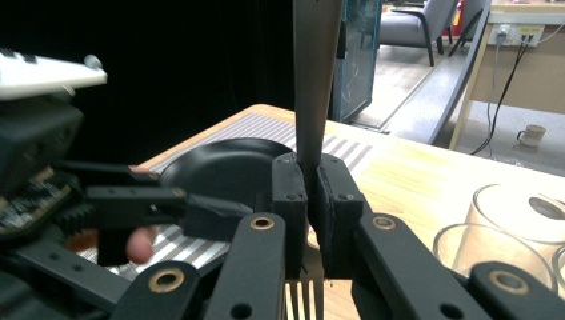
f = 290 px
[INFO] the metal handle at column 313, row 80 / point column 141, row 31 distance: 123cm.
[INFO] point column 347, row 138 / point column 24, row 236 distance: 48cm.
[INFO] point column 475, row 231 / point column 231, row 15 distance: 146cm.
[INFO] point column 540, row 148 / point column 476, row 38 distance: 81cm.
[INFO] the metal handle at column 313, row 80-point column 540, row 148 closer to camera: The metal handle at column 313, row 80.
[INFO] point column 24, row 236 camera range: 11cm.
